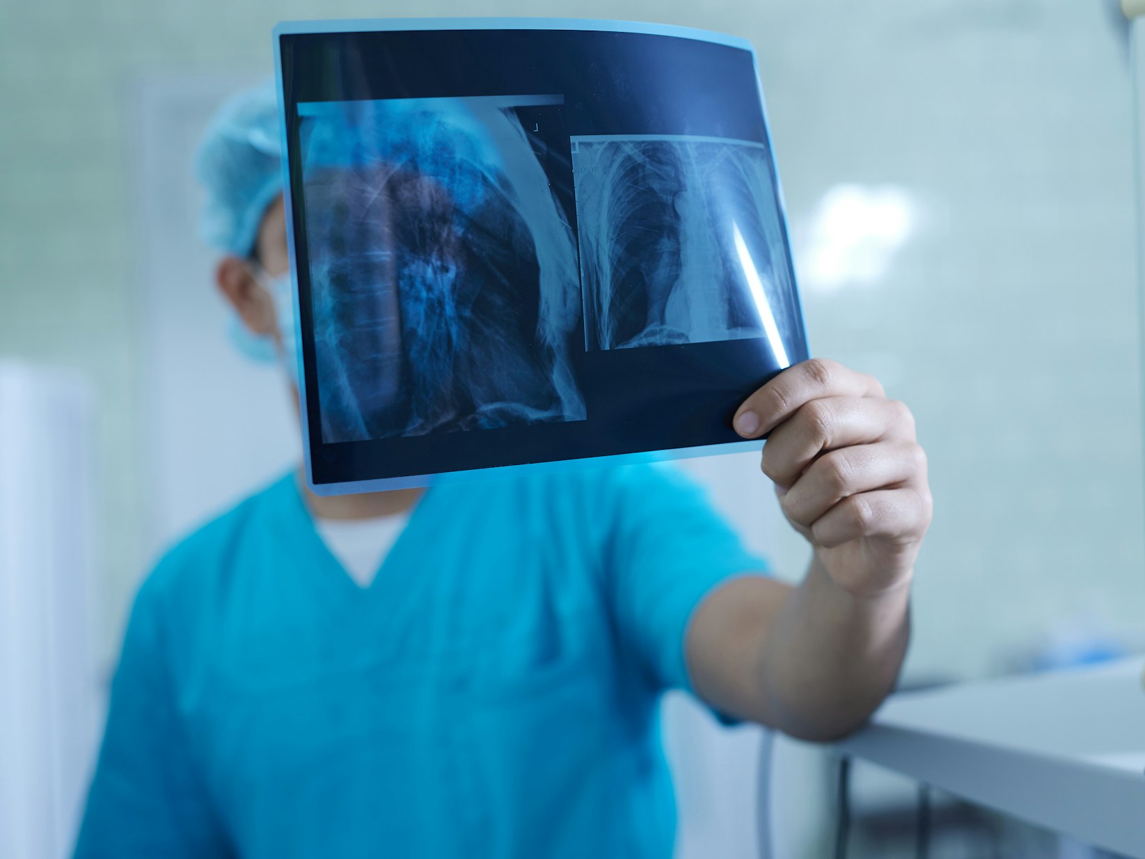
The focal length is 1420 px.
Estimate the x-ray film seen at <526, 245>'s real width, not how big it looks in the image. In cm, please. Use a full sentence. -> To fit around the x-ray film seen at <526, 245>, the fingers should spread 23.7 cm.
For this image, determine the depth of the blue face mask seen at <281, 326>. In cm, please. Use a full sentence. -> The image puts the blue face mask seen at <281, 326> at a depth of 106.8 cm.
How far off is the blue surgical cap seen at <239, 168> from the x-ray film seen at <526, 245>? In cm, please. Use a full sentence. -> The blue surgical cap seen at <239, 168> lies at a distance from the x-ray film seen at <526, 245> of about 53.3 cm.
